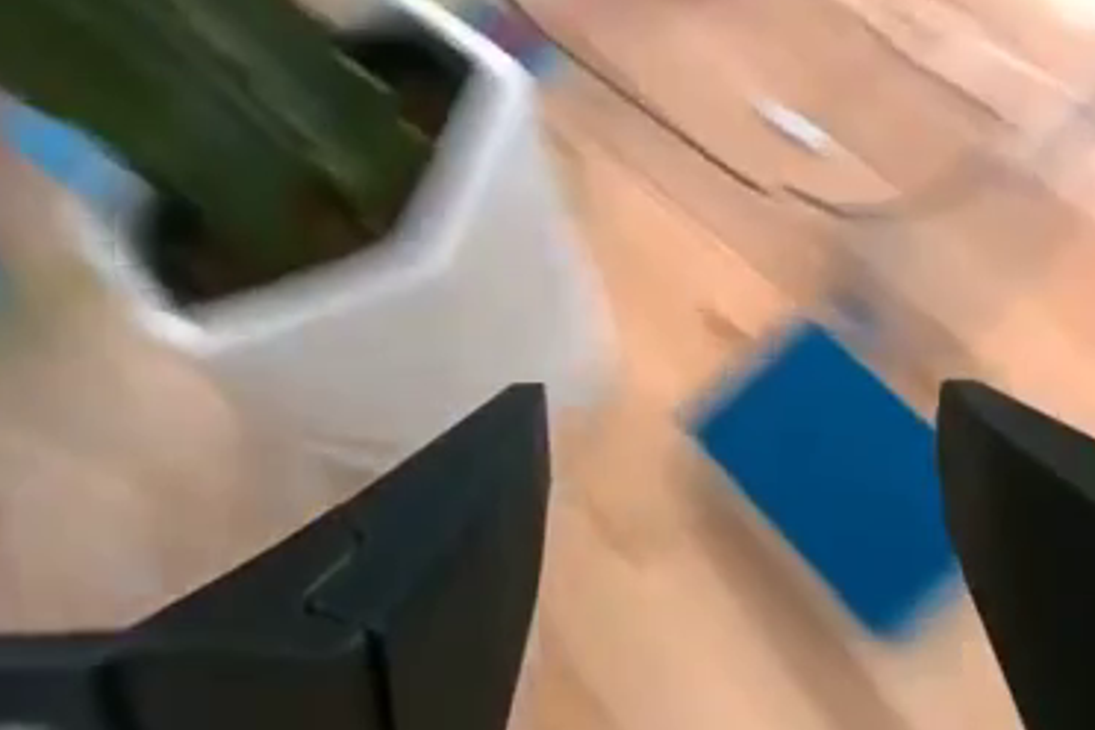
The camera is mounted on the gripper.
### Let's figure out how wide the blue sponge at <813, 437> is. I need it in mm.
around 63 millimetres

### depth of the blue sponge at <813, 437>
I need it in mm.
around 336 millimetres

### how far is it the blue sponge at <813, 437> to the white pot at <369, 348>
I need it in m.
around 0.153 metres

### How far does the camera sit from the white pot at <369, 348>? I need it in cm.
around 28.3 centimetres

